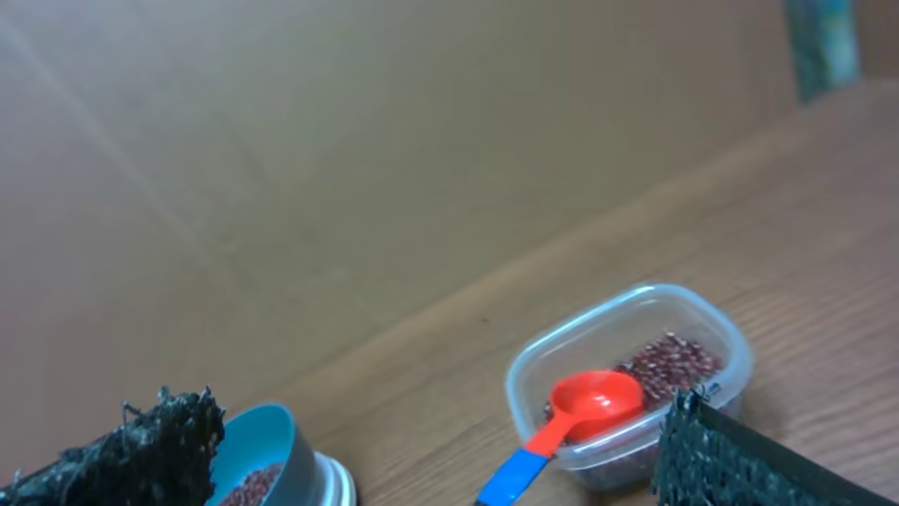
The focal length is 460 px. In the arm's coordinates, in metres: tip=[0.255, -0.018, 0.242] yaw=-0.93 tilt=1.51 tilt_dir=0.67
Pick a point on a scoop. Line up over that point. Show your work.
Scoop: at (597, 395)
Spot straight below the gripper: below the picture
Offset right in the picture ≈ 0.012 m
Offset up in the picture ≈ 0.180 m
Picture right, in the arm's axes = (cos(yaw), sin(yaw)) = (cos(-0.93), sin(-0.93)) = (0.598, -0.802)
Picture up, in the arm's axes = (-sin(yaw), cos(yaw)) = (0.802, 0.598)
Move = offset right × picture right + offset up × picture up = 0.012 × (0.598, -0.802) + 0.180 × (0.802, 0.598) = (0.152, 0.098) m
Target = tip + move = (0.255, -0.018) + (0.152, 0.098) = (0.407, 0.080) m
Length of the move = √(0.152² + 0.098²) = 0.181 m
Lined up to begin with (within 0.02 m)? 0.181 ≥ 0.02, so no
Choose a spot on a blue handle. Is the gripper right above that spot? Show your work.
Blue handle: at (507, 485)
Spot straight below the gripper: below the picture
Offset right in the picture ≈ -0.050 m
Offset up in the picture ≈ 0.098 m
Picture right, in the arm's axes = (cos(yaw), sin(yaw)) = (cos(-0.93), sin(-0.93)) = (0.598, -0.802)
Picture up, in the arm's axes = (-sin(yaw), cos(yaw)) = (0.802, 0.598)
Move = offset right × picture right + offset up × picture up = -0.050 × (0.598, -0.802) + 0.098 × (0.802, 0.598) = (0.049, 0.099) m
Target = tip + move = (0.255, -0.018) + (0.049, 0.099) = (0.304, 0.081) m
Length of the move = √(0.049² + 0.099²) = 0.110 m
Lined up (within 0.02 m)? 0.110 ≥ 0.02, so no
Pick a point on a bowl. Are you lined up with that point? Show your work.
Bowl: at (263, 442)
Spot straight below the gripper: below the picture
Offset right in the picture ≈ -0.315 m
Offset up in the picture ≈ 0.245 m
Picture right, in the arm's axes = (cos(yaw), sin(yaw)) = (cos(-0.93), sin(-0.93)) = (0.598, -0.802)
Picture up, in the arm's axes = (-sin(yaw), cos(yaw)) = (0.802, 0.598)
Move = offset right × picture right + offset up × picture up = -0.315 × (0.598, -0.802) + 0.245 × (0.802, 0.598) = (0.008, 0.399) m
Target = tip + move = (0.255, -0.018) + (0.008, 0.399) = (0.263, 0.381) m
Length of the move = √(0.008² + 0.399²) = 0.399 m
Lined up (within 0.02 m)? 0.399 ≥ 0.02, so no
